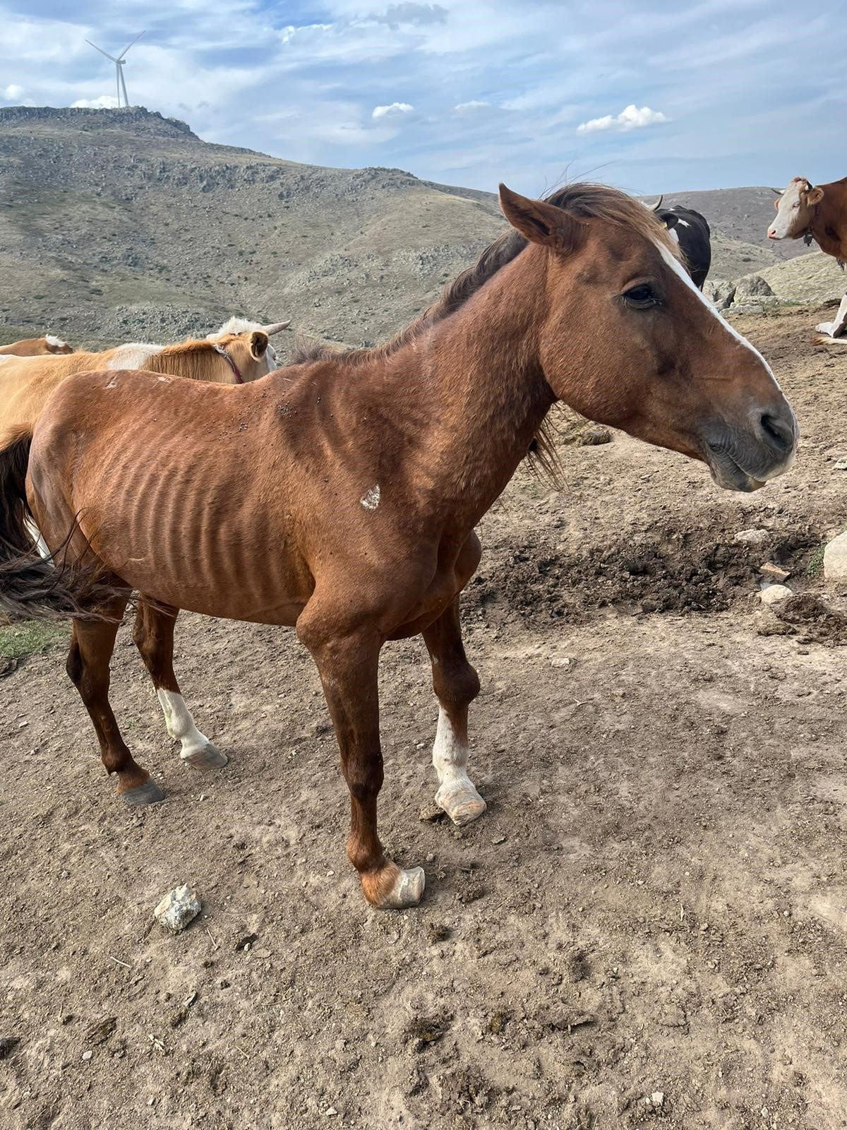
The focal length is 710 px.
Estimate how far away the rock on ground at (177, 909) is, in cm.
290.8
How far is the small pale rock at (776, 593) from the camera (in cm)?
436.7
